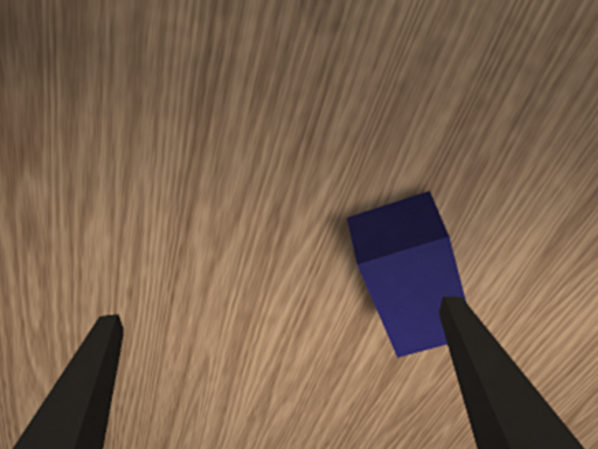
**Question:** Tell me which of the block seen at <407, 270> and point <279, 28> sits nearer to the lens.
**Answer:** point <279, 28>

**Question:** Which of point <175, 86> and point <273, 282> is at the greater distance from the camera?
**Answer:** point <273, 282>

**Question:** What's the camera's distance to point <201, 263>? A rough figure will do.
**Answer:** roughly 306 millimeters

